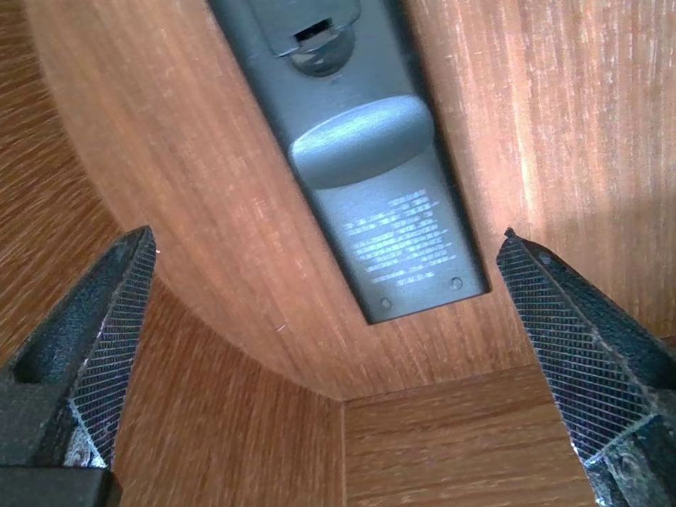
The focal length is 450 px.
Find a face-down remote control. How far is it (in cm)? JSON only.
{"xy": [375, 175], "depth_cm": 15.1}
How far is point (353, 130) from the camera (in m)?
0.143
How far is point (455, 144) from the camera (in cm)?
16.1
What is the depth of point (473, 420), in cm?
20.7
